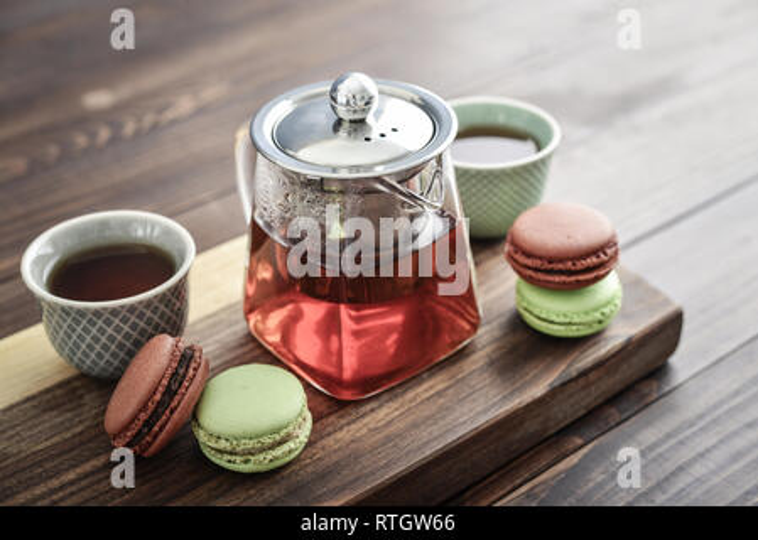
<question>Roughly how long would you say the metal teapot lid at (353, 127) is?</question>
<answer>3.0 inches</answer>
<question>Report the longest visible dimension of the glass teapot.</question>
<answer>4.8 inches</answer>
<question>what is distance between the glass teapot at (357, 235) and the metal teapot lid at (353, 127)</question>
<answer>1.6 inches</answer>
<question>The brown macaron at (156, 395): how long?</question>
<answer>1.8 inches</answer>
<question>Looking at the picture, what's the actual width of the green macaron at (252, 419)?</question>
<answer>1.7 inches</answer>
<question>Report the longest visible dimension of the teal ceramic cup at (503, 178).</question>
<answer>2.4 inches</answer>
